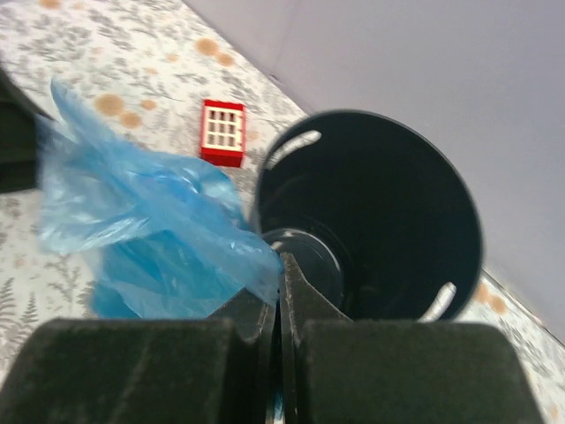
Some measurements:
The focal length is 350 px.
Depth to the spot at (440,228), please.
Roughly 32.1 cm.

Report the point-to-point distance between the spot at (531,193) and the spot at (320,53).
That's roughly 35.4 cm.

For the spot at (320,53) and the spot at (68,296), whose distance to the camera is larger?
The spot at (320,53) lies farther out.

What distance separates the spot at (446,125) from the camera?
The depth is 46.8 cm.

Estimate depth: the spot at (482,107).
42.2 cm, roughly.

